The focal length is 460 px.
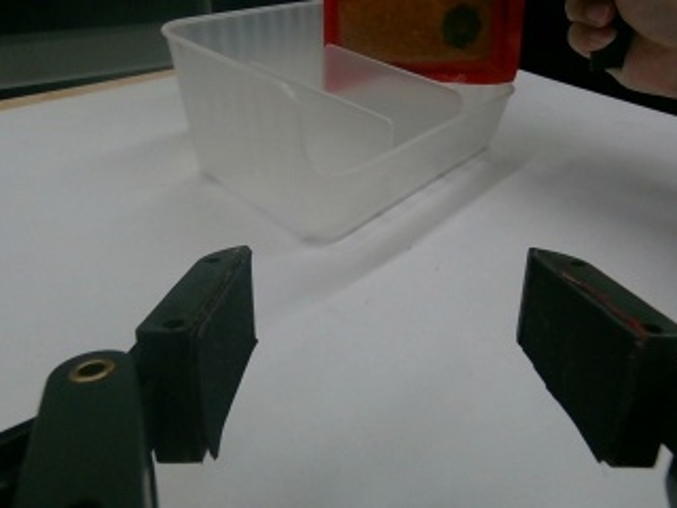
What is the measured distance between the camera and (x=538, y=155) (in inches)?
15.25

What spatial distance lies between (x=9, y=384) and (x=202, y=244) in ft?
0.364

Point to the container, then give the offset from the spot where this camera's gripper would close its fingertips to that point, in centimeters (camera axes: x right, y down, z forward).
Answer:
[318,136], offset (-2.4, -8.3, 18.3)

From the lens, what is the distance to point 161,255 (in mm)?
253

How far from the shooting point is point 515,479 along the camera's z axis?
0.568 feet

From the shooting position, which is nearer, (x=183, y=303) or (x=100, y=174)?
(x=183, y=303)

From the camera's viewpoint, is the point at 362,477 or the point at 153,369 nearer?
the point at 153,369

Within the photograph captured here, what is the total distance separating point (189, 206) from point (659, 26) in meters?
0.294

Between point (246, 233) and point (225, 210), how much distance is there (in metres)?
0.028

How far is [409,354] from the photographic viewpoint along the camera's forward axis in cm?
21.4

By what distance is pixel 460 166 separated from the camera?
0.359m

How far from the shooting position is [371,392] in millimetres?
197

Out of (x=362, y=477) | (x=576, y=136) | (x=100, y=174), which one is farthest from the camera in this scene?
(x=576, y=136)

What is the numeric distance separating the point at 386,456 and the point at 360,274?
0.337 ft

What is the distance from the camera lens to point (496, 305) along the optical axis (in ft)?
0.803

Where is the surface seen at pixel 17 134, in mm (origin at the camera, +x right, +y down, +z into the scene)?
(-238, -89, 340)

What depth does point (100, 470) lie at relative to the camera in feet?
0.162

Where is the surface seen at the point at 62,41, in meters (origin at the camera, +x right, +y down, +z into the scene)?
(-0.888, -0.685, 1.476)
